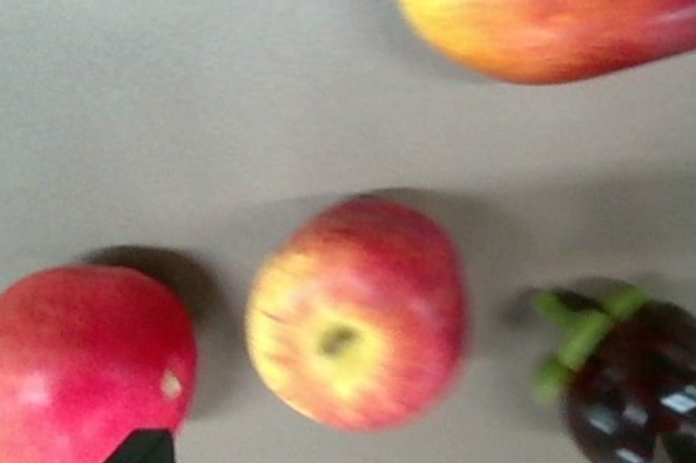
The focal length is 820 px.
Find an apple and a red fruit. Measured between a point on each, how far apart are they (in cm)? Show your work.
Apple: pixel (357, 315), depth ≈ 24.5 cm
Red fruit: pixel (74, 371), depth ≈ 25.5 cm
Gap in the image plane ≈ 9.3 cm
Depth gap = 25.5 − 24.5 = 1.0 cm
Straight-line distance = √(gap in the image plane² + depth gap²) = √(9.3² + 1.0²) = 9.4 cm
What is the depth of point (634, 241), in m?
0.299
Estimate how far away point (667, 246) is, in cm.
29.8
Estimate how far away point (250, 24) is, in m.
0.288
